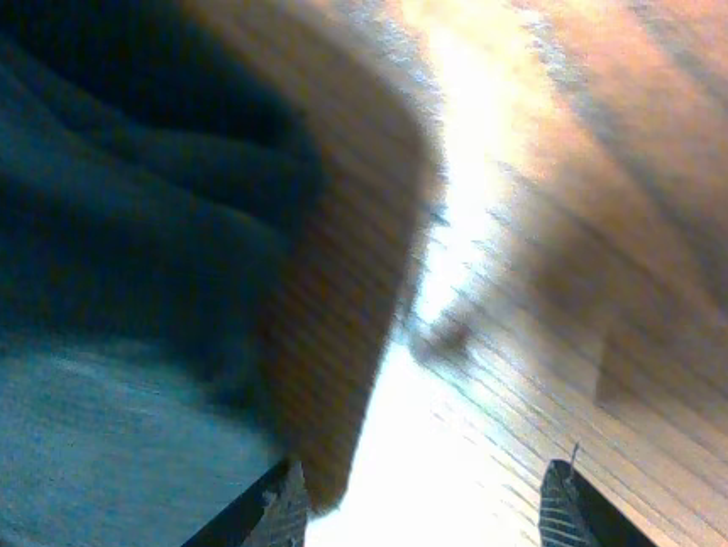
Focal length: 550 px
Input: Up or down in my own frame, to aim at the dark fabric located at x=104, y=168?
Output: up
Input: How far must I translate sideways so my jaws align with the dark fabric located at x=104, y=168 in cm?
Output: 6 cm to the left
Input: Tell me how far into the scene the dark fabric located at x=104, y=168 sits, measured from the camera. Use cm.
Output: approximately 10 cm
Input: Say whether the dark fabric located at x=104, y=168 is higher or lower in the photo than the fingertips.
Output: higher
